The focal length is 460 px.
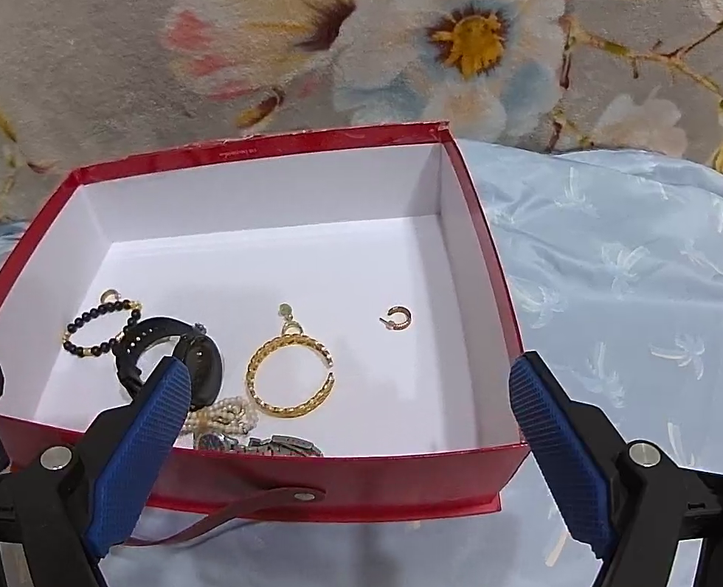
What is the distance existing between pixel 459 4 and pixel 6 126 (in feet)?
1.517

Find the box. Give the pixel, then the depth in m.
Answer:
[341,477], 0.180 m

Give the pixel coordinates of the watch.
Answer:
(172, 344)

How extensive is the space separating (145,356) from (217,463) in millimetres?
164

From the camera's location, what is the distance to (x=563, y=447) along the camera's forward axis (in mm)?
83

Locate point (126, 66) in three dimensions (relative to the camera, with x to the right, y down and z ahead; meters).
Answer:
(-0.210, -0.197, 0.330)

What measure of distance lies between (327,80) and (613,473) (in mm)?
375

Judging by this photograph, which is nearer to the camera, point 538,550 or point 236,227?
point 538,550

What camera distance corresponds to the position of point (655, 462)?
0.222 feet

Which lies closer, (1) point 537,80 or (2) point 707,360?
(2) point 707,360

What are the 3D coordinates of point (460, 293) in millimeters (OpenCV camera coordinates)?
(68, 1, 312)

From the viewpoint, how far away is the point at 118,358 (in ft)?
0.945

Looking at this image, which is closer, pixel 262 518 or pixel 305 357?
pixel 262 518

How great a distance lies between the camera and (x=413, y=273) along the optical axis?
34.4 centimetres

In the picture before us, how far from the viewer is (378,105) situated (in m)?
0.392

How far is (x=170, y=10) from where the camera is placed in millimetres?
295

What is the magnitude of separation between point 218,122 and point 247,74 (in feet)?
0.195

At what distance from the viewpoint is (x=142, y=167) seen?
13.45 inches

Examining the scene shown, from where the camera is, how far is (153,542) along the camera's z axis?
0.699ft
